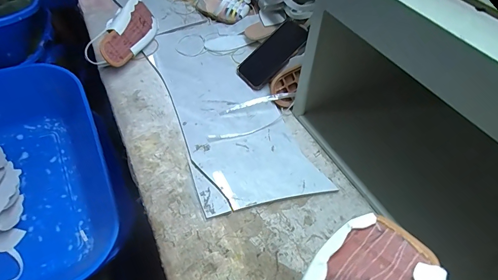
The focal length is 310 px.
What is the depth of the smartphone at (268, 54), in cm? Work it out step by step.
Opposite edges: (245, 83), (303, 27)
Physical size across the view ≈ 16.0 cm
Size in pixels = √((303 - 245)² + (83 - 27)²) = 81 px
Depth = focal length × physical size / size in pixels = 310 × 16.0 / 81 = 61.2 cm
